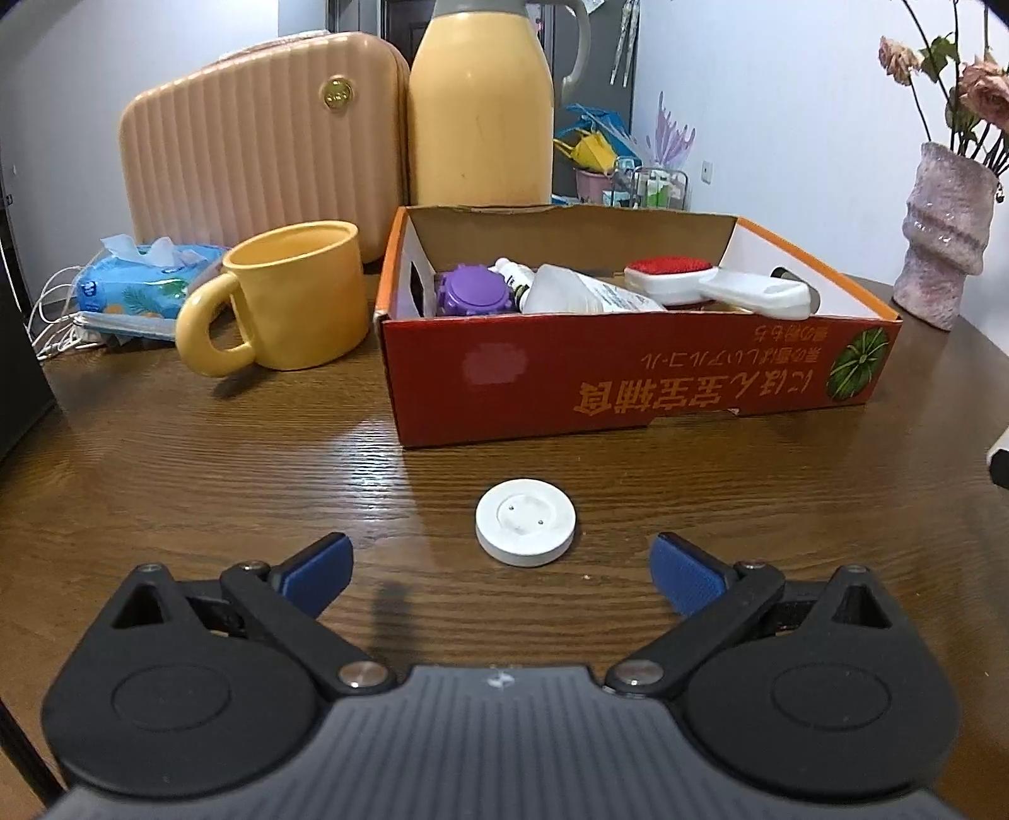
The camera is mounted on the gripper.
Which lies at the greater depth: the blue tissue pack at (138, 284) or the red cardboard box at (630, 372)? the blue tissue pack
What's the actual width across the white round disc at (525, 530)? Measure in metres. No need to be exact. Something like 0.04 metres.
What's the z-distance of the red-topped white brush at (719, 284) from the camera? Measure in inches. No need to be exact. I'd say 10 inches.
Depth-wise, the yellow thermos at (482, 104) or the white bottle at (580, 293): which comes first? The white bottle, it seems.
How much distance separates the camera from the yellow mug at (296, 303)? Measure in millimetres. Close to 266 millimetres.
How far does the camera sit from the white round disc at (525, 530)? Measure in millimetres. Its depth is about 184 millimetres.
